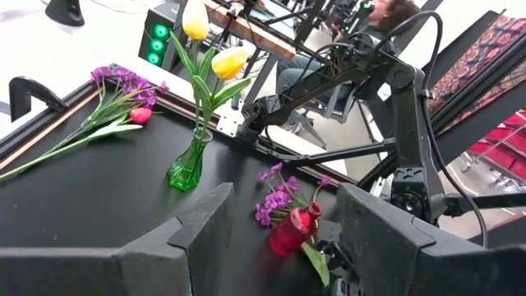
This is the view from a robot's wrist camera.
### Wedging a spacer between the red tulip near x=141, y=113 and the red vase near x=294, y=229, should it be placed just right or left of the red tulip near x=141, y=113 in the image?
right

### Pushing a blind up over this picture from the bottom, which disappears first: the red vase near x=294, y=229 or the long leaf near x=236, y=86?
the red vase

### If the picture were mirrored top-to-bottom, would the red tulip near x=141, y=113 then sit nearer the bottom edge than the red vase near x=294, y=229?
yes

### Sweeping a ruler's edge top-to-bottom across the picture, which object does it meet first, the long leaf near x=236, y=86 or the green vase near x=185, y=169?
the long leaf

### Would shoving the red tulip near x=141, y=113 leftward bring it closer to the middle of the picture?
no

